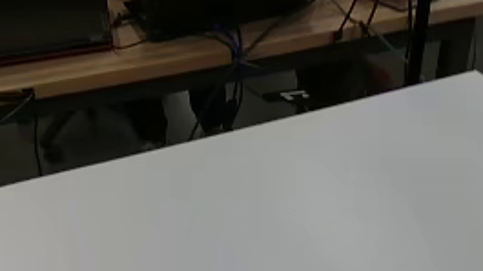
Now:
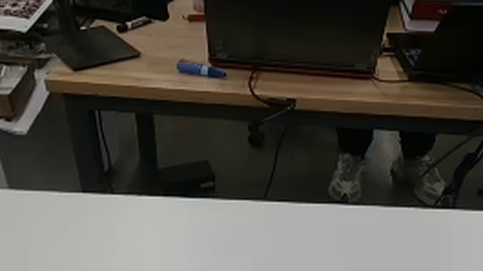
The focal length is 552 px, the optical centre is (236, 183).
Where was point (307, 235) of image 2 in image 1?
[10, 216]
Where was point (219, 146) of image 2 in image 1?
[15, 171]
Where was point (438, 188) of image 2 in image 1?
hidden
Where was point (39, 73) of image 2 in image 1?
out of view
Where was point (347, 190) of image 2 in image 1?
hidden
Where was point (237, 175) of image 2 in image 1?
hidden
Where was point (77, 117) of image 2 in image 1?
out of view
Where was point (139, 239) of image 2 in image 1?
out of view
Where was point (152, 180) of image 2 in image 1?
out of view
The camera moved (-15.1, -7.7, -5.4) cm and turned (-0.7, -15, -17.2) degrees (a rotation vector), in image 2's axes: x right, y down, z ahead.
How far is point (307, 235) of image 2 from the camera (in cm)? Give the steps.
Same point in image 1: (10, 216)
Lens distortion: small
With the camera's turn undone = (10, 216) rotated by (0.7, 15, 17.2) degrees = (165, 164)
Disparity in x = 165 - 307 = -142 px
Pixels from centre = 165 - 236 = -71 px
Depth = (focal length * move right - pixels from centre * move ahead) / disparity = (552 * (-15.1) - (-71) * (-5.4)) / (-142) = (-8335.2 - 383.4) / (-142) = -8718.6 / (-142) = 61.4 cm
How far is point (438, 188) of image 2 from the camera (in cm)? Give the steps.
Same point in image 1: hidden, so can't triangulate
Depth ≈ 209.6 cm
